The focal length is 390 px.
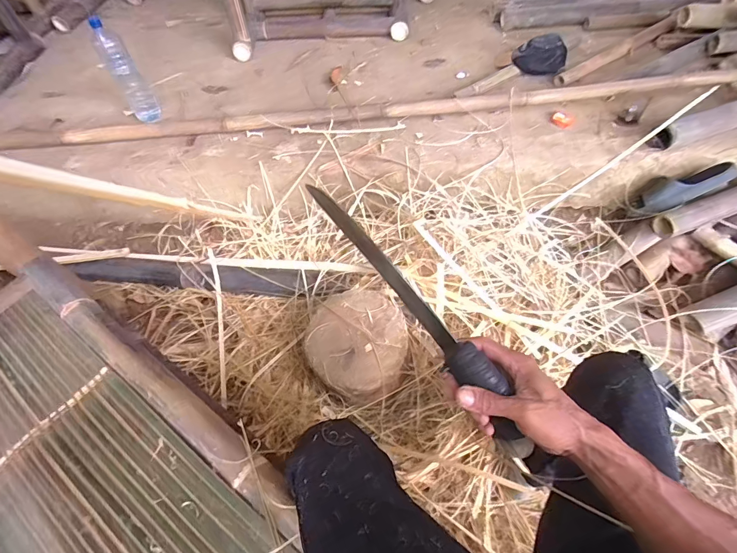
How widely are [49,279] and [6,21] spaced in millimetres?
1449

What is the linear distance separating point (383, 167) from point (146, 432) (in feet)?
2.938

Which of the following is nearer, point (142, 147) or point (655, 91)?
point (655, 91)

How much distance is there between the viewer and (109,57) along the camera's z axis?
121.3 centimetres

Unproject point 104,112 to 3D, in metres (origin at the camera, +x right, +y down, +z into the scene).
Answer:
(-0.955, -0.591, 1.410)

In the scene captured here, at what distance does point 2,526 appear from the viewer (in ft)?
1.907

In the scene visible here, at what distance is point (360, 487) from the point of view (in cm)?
51.7

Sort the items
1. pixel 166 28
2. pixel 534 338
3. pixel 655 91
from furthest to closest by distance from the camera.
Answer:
pixel 166 28 > pixel 655 91 > pixel 534 338

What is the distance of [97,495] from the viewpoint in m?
0.593

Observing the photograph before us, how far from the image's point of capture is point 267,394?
101.5 centimetres

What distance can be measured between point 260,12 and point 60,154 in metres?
0.969

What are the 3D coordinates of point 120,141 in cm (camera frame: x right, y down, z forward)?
(-82.8, -44.9, 130.2)

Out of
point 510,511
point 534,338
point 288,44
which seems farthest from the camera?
point 288,44

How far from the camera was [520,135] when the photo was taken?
1.196 metres

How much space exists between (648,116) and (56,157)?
1.876m

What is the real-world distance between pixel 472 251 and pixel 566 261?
0.295 metres

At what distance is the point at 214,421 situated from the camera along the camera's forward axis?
0.644 metres

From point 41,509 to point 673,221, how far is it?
147.9 cm

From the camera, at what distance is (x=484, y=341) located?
0.419 metres

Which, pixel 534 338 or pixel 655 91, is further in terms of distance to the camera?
pixel 655 91

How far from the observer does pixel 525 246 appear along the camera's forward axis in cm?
111.2

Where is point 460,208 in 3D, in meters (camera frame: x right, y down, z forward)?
(0.269, -0.199, 1.143)
